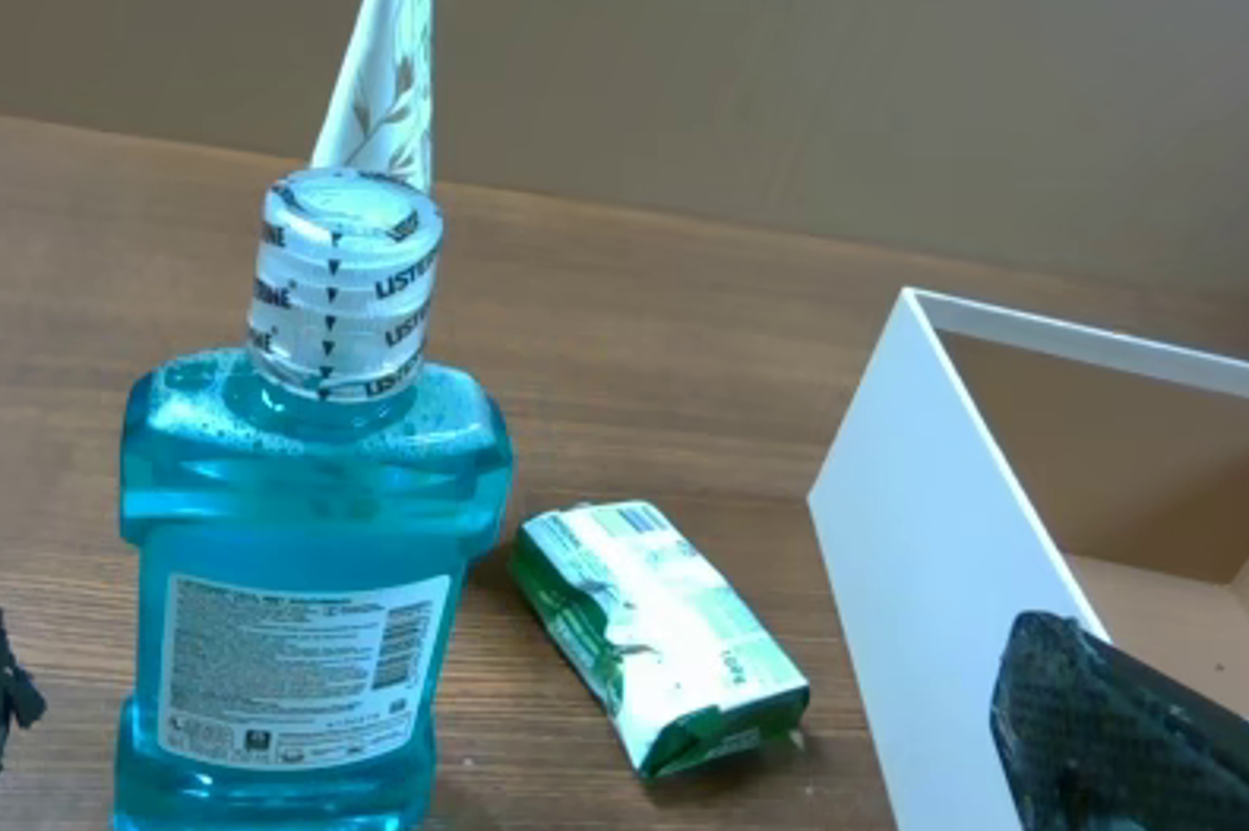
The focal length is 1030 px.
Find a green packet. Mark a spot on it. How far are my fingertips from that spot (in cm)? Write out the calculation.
Where the fingertips would meet: pixel (497, 662), depth ≈ 9.5 cm
Green packet: pixel (662, 633), depth ≈ 29.8 cm
Forward = object depth − fingertip depth = 29.8 − 9.5 = 20.3 cm
Right of the fingertips ≈ 4.6 cm
Down from the fingertips ≈ 6.4 cm
Distance = √(forward² + right² + down²) = √(20.3² + 4.6² + 6.4²) = 21.8 cm
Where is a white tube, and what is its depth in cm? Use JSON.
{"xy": [387, 45], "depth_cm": 25.6}
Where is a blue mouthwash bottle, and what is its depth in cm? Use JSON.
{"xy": [286, 598], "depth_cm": 19.7}
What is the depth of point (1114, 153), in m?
0.65
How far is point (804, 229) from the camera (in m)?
0.67
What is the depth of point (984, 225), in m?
0.67
